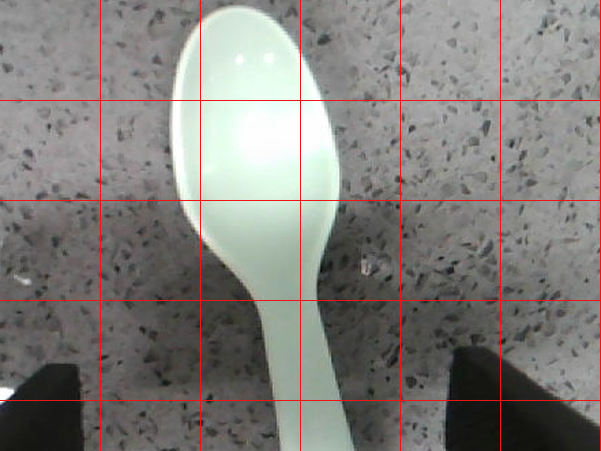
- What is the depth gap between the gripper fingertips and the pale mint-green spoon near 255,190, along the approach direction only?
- 0.03 meters
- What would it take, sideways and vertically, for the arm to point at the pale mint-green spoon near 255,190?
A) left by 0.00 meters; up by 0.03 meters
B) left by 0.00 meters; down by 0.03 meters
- A
